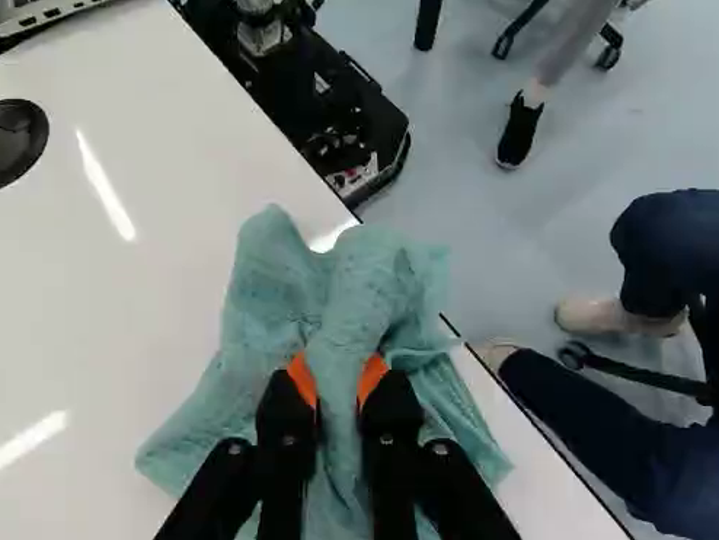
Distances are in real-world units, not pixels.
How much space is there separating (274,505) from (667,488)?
0.548 m

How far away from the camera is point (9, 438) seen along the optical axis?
184 millimetres

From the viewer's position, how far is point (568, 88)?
4.562 feet

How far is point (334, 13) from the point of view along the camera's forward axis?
4.910 ft

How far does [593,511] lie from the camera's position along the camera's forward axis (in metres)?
0.189

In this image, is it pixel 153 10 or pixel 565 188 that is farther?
pixel 565 188

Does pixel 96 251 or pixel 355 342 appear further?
pixel 96 251

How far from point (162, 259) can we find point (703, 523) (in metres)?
0.632

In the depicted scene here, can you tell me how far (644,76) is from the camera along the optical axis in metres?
1.423

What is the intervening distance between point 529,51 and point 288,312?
1687mm

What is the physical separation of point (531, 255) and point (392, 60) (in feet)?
2.976

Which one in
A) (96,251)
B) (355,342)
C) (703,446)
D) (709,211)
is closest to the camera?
(355,342)

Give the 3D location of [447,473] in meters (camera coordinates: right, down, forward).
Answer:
(0.029, 0.067, 0.112)

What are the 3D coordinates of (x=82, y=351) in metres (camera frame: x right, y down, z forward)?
(-0.179, 0.052, 0.207)

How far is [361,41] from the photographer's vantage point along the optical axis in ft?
4.756

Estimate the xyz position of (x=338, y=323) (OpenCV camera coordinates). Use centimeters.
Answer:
(-0.9, 2.2, 14.1)

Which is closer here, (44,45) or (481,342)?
(44,45)

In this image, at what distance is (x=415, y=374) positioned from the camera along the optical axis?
15.7 cm

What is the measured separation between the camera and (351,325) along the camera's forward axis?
0.140 m

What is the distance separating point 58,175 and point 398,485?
1.041ft

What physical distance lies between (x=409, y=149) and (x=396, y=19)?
2.067ft

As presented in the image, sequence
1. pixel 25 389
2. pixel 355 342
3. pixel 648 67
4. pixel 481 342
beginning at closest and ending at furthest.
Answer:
pixel 355 342 < pixel 25 389 < pixel 481 342 < pixel 648 67

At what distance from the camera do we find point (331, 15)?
1.493 meters
